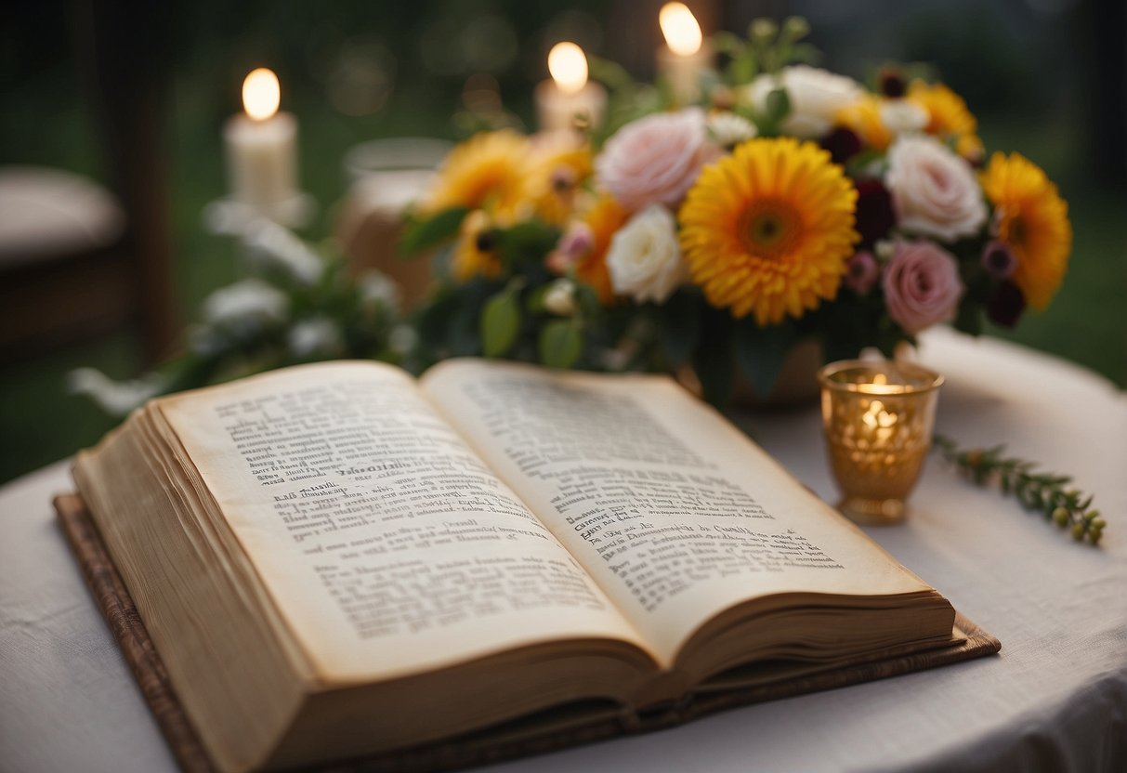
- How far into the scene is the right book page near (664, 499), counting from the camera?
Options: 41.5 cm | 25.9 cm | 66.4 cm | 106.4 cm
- 66.4 cm
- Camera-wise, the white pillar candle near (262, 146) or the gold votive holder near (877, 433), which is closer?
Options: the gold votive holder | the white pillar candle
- the gold votive holder
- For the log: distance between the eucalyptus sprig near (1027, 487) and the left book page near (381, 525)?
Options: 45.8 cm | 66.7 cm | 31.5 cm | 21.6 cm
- 31.5 cm
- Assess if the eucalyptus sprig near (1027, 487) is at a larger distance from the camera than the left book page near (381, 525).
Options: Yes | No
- Yes
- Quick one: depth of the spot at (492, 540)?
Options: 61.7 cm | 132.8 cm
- 61.7 cm
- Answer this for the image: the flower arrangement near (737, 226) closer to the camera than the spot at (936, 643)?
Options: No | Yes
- No
